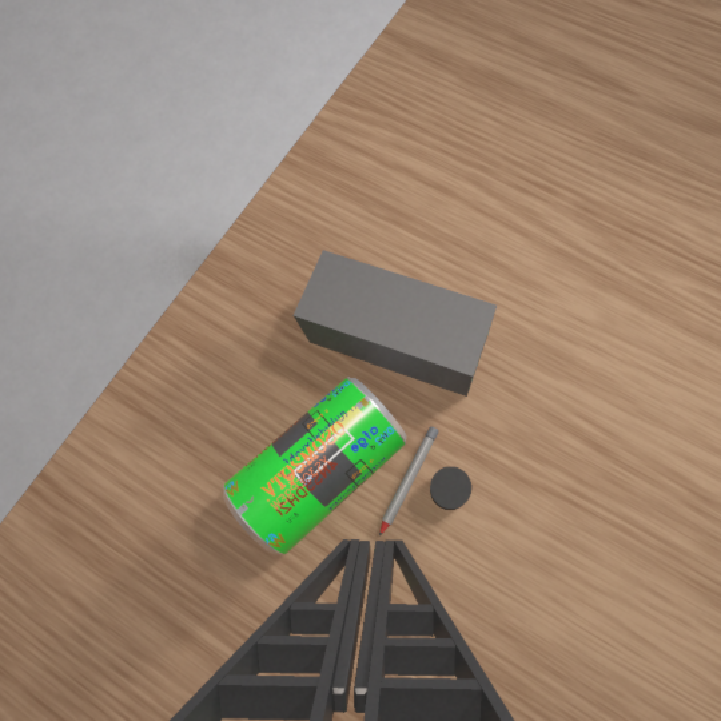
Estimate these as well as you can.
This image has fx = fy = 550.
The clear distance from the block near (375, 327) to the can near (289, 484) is 0.024 m.
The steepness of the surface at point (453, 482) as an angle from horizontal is 0°.
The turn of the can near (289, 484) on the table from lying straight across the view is 41°.
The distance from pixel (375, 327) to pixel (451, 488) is 0.129 m.
